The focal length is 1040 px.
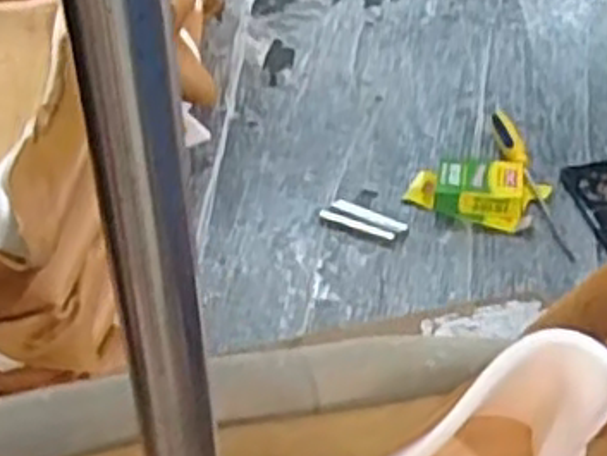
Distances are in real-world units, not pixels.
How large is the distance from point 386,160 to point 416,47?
0.969ft

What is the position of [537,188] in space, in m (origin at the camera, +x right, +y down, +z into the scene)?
(0.302, -0.051, 1.335)

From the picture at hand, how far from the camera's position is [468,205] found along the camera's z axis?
1304 millimetres

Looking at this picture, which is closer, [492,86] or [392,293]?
[392,293]

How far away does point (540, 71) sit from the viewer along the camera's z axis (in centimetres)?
157.6

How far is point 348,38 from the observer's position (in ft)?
5.465

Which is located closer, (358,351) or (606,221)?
(358,351)

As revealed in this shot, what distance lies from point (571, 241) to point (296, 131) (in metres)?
0.426

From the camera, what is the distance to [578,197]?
133.4 centimetres

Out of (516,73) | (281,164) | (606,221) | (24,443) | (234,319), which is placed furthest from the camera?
(516,73)

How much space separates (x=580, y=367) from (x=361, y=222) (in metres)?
0.767

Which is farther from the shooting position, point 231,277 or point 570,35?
point 570,35

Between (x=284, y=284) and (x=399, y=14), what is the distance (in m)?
0.667

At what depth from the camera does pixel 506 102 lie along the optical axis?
4.973ft

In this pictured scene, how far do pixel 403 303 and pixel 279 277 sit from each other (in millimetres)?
151

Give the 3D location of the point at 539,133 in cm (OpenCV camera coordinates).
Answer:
(33.0, -13.3, 144.8)

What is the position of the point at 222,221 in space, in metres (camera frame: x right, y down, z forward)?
(-0.100, -0.009, 1.303)

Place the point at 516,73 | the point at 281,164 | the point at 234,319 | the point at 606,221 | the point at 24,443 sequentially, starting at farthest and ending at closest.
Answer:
the point at 516,73
the point at 281,164
the point at 606,221
the point at 234,319
the point at 24,443

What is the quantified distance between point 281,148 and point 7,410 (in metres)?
0.869

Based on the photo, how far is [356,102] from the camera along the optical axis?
1.533m

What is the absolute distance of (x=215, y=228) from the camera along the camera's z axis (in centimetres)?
128.8

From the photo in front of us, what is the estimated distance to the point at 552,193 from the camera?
1.332 m

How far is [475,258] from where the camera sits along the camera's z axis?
4.086ft
